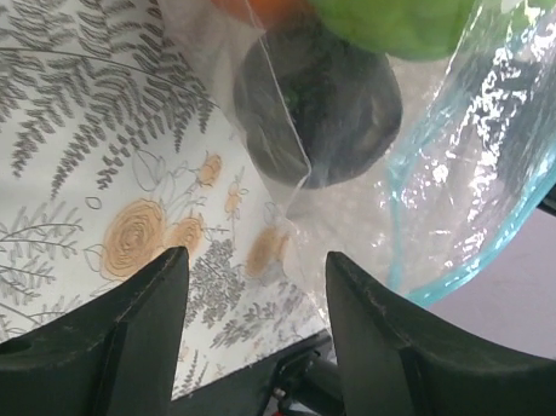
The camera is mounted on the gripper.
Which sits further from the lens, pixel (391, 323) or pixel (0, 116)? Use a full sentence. In terms of distance to the camera, between pixel (0, 116) and pixel (391, 323) the larger belongs to pixel (0, 116).
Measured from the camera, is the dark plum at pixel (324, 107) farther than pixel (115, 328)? yes
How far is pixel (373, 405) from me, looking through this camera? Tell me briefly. In camera coordinates, pixel (373, 405) has a depth of 8.8 cm.
